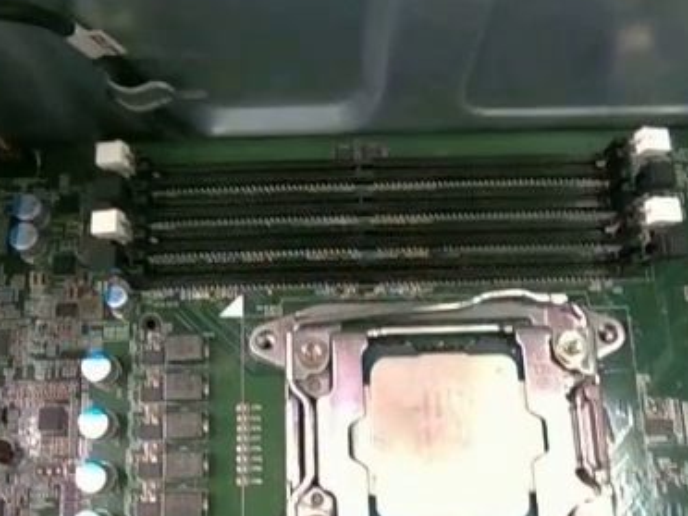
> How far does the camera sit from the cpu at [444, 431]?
It's 189 mm away.
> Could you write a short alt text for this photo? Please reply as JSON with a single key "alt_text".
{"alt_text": "Close-up of a green computer motherboard with a metal-framed processor below a row of dark memory slots with white clips"}
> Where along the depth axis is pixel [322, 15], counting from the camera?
Approximately 182 mm.
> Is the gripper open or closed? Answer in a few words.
Can't tell, no gripper visible.
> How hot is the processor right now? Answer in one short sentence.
I can't tell its temperature from a photo.
